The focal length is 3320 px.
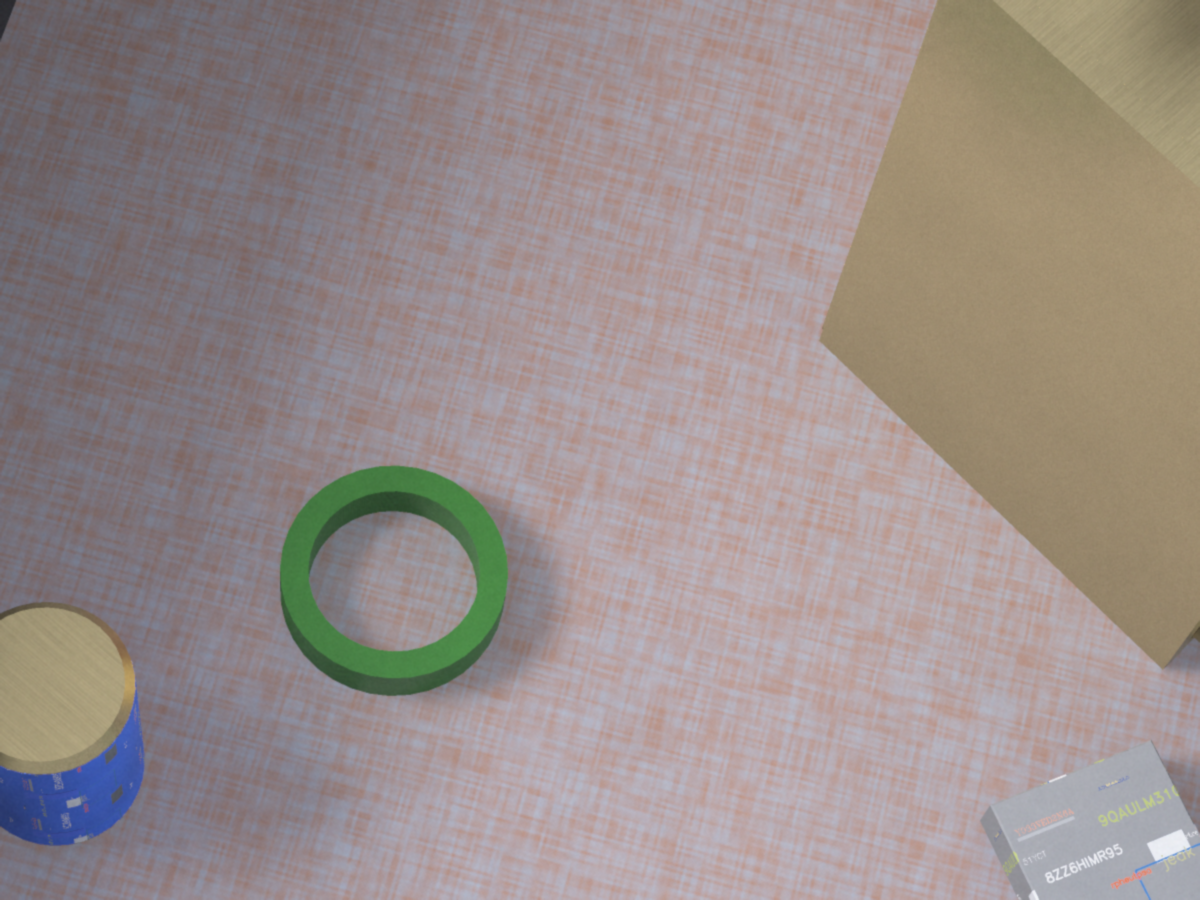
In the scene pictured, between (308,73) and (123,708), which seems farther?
(308,73)

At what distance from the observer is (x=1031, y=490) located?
1.491 m

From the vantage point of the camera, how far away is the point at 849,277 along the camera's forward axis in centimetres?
149.1

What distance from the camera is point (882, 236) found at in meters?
1.440

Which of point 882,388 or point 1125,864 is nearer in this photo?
point 1125,864

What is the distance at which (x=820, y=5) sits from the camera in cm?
163.1

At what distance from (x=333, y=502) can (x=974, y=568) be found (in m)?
0.295

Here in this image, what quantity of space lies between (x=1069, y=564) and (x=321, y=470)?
1.127 ft

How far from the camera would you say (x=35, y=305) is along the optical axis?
60.24 inches

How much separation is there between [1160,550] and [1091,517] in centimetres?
4.1

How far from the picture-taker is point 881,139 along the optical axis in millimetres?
1605

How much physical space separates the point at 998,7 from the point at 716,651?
14.54 inches

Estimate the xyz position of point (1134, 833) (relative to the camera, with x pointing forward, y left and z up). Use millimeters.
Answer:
(1450, -234, -168)

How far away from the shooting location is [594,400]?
1.536 metres

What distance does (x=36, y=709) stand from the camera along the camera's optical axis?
4.394 feet

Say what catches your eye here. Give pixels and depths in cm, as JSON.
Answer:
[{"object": "can", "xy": [65, 725], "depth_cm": 133.8}]

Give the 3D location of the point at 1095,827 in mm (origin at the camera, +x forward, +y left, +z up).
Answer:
(1450, -217, -165)

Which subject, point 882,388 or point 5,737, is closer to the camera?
point 5,737
